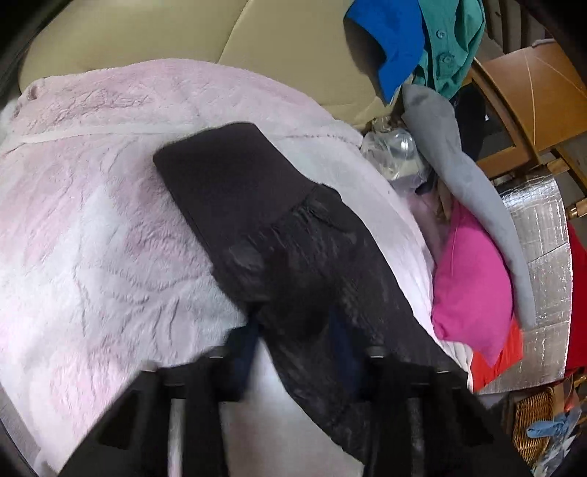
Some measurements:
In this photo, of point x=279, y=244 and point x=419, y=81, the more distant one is point x=419, y=81.
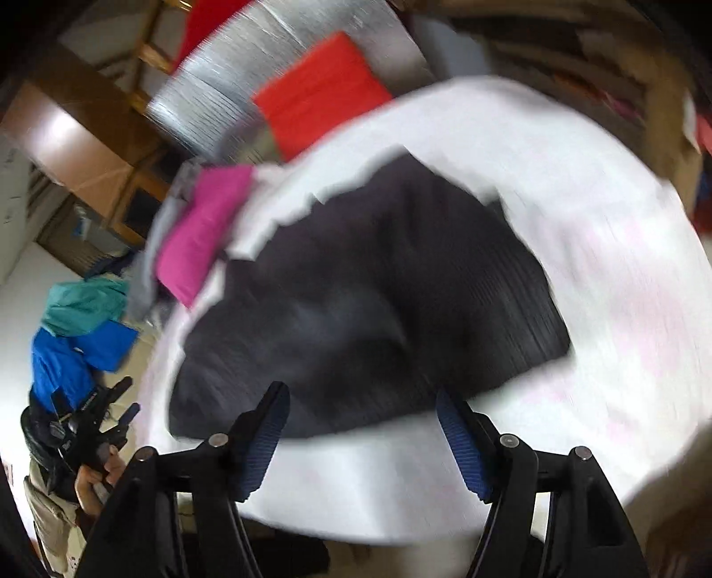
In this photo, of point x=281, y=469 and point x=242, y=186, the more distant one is point x=242, y=186.
